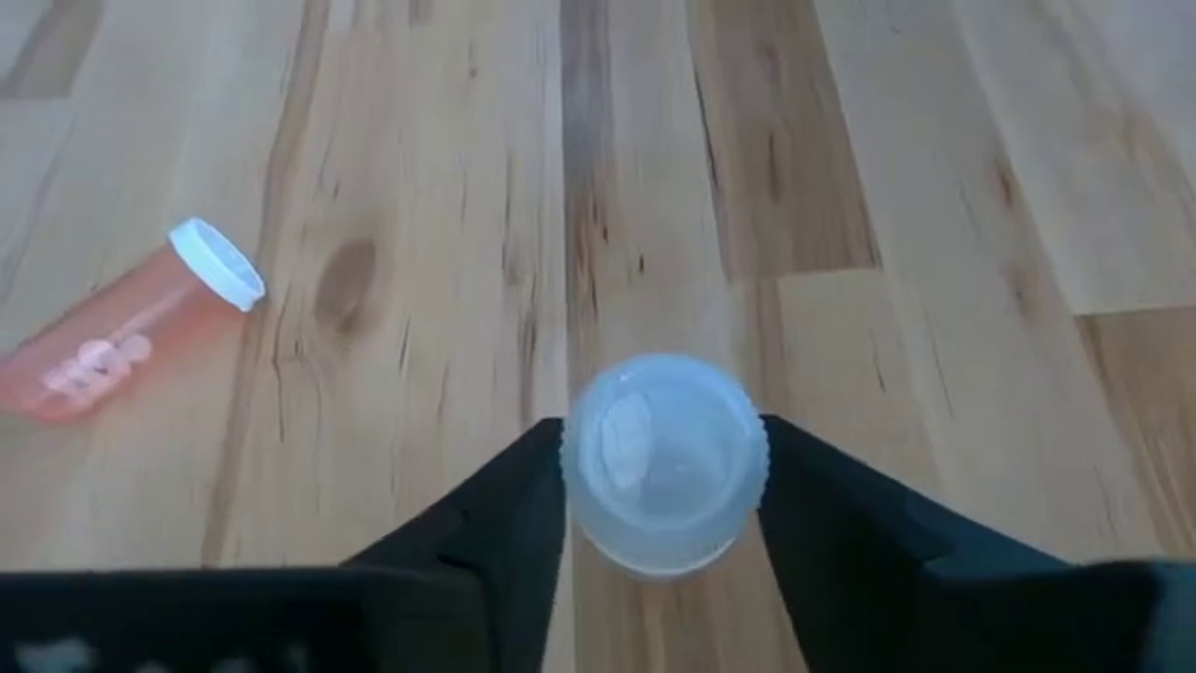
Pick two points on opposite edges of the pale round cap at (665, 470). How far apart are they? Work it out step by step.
Real size ≈ 3.4 cm
Edge pixels: (665, 354), (665, 576)
Size in pixels = 576 - 354 = 222 px
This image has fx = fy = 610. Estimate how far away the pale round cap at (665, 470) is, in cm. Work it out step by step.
Depth = focal length * real size / size in pixels = 610 * 3.4 / 222 = 9.3 cm
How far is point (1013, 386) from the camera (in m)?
0.15
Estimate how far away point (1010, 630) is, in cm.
4.7
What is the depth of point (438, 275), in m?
0.18
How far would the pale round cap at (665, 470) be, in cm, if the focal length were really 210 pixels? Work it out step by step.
Depth = focal length * real size / size in pixels = 210 * 3.4 / 222 = 3.2 cm
